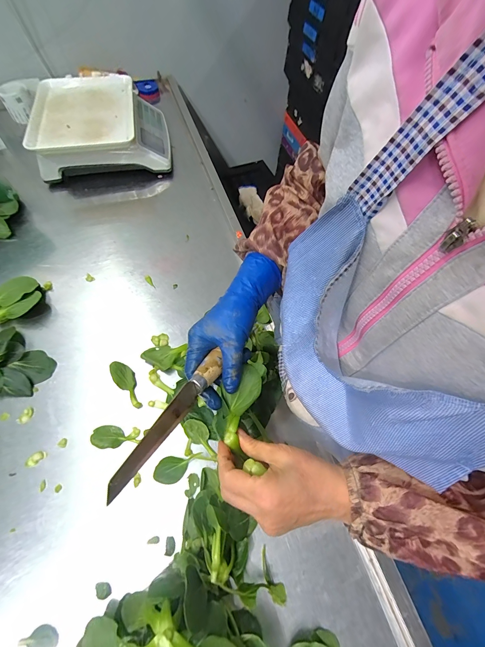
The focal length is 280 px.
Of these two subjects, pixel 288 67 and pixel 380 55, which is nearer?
pixel 380 55

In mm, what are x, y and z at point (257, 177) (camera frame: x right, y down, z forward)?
(57, -547, 1060)

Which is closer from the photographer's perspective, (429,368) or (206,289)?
(429,368)

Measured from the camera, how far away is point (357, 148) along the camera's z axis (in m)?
0.209

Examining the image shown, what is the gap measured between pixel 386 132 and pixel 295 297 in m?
0.135

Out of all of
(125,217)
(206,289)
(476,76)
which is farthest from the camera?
(125,217)

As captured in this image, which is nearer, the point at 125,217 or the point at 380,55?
the point at 380,55

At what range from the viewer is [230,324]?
296 millimetres

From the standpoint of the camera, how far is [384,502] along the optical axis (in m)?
0.231

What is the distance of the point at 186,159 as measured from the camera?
73.2 cm

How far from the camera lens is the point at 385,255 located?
0.611 feet

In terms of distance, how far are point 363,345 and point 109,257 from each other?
0.491 meters

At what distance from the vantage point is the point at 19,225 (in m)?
0.575

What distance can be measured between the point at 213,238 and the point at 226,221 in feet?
0.173

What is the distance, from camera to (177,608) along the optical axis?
266 mm

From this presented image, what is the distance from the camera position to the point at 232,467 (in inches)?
10.20

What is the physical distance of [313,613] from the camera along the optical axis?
0.315 meters

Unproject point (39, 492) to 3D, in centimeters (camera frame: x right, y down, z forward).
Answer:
(-25.9, 21.5, 36.0)

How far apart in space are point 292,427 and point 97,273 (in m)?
0.464

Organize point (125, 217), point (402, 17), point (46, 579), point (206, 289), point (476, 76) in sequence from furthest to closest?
point (125, 217), point (206, 289), point (46, 579), point (402, 17), point (476, 76)

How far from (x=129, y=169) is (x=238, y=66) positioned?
596 mm

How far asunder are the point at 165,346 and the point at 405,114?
395 mm

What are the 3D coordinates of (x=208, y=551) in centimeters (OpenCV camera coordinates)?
(-3.6, 24.7, 30.7)
